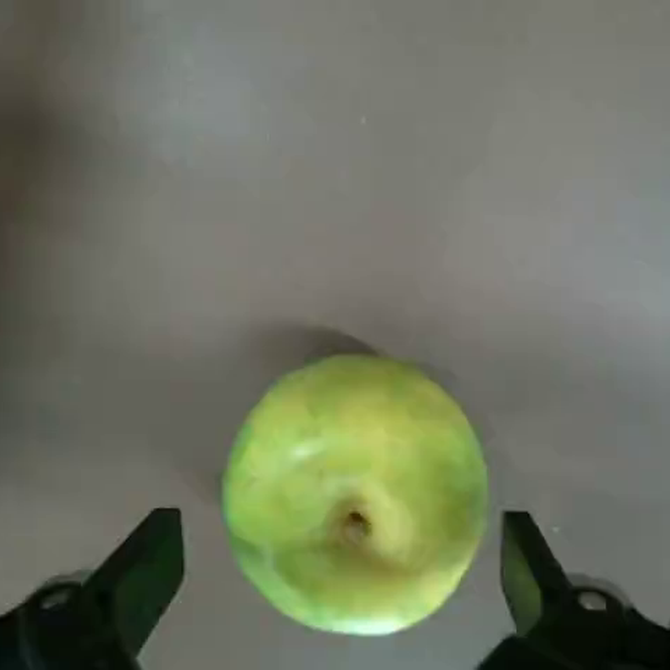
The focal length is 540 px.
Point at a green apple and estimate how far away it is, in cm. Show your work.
Pixel: (353, 480)
Endpoints: (354, 355), (354, 633)
Apparent size = 633 - 355 = 278 px
True size ≈ 7.8 cm
Depth = focal length * true size / apparent size = 540 * 7.8 / 278 = 15.2 cm
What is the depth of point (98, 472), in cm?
20.8
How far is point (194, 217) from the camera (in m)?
0.189
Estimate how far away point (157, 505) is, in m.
0.212
